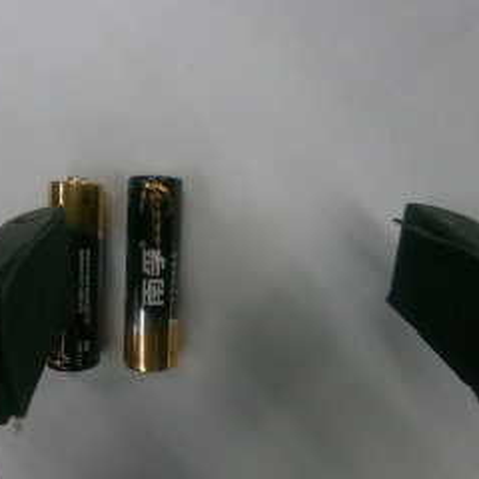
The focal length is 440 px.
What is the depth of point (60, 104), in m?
0.122
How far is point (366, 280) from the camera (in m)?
0.114
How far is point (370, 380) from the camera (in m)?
0.114
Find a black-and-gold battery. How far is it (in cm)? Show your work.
Position in the image: (76, 194)
Opposite edges: (75, 370), (78, 178)
Apparent size = sqrt((78 - 75)^2 + (370 - 178)^2) = 192 px
True size: about 4.9 cm
Distance = focal length * true size / apparent size = 440 * 4.9 / 192 = 11.2 cm
